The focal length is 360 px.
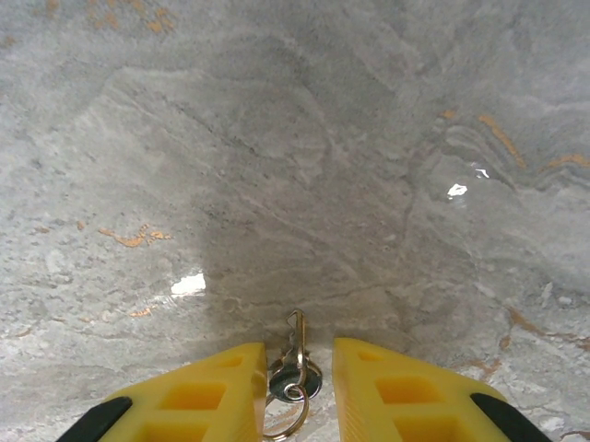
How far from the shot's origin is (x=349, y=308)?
8.6 centimetres

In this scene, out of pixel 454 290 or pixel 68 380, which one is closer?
pixel 454 290

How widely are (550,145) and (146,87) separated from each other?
0.08 metres

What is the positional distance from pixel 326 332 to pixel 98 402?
74mm

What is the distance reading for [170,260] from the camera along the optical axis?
3.29 inches

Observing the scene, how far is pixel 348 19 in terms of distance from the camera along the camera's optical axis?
61 millimetres

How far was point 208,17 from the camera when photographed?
0.204ft

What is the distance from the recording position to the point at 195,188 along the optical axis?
7.6 centimetres

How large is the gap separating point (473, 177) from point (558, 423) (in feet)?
0.26

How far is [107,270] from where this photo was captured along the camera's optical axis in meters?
0.09

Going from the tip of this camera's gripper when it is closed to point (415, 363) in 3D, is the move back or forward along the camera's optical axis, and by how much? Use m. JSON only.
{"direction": "back", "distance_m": 0.017}

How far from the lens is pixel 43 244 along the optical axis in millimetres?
84

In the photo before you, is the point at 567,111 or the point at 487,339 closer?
the point at 567,111

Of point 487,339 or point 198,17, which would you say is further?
point 487,339

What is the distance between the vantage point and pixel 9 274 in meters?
0.09

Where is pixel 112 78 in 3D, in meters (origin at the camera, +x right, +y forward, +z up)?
(-0.035, 0.067, 0.027)

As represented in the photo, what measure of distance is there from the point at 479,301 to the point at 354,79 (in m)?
0.06

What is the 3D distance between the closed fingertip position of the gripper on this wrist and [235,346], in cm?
1.7

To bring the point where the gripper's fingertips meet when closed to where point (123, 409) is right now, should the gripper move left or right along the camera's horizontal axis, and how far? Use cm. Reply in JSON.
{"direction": "left", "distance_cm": 3.1}

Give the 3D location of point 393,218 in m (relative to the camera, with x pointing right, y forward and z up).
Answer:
(0.020, 0.076, 0.001)

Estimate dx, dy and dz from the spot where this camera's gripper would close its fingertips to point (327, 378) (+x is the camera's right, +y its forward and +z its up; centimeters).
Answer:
(0.7, 0.3, -0.7)

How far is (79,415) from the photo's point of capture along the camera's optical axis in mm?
110

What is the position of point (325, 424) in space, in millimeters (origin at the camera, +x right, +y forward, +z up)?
(9, 104, -59)

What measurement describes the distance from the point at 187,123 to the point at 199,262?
3.2 cm

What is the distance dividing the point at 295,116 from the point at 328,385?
0.233ft
